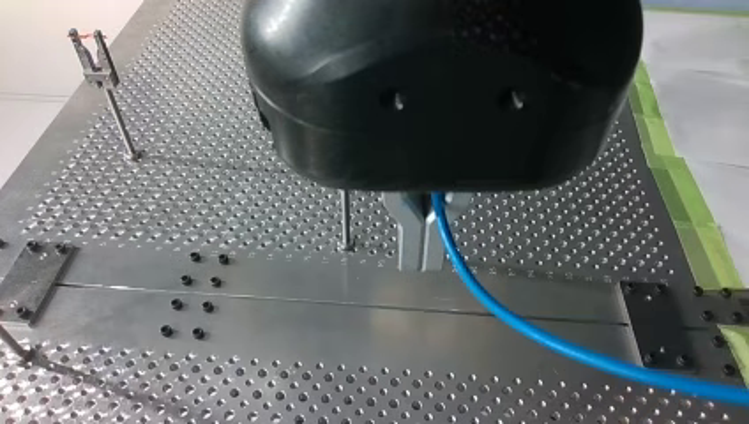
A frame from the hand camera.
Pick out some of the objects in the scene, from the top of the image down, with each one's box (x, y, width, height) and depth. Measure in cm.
- metal post: [104, 88, 36, 73], 67.0 cm
- metal post: [339, 189, 14, 62], 58.6 cm

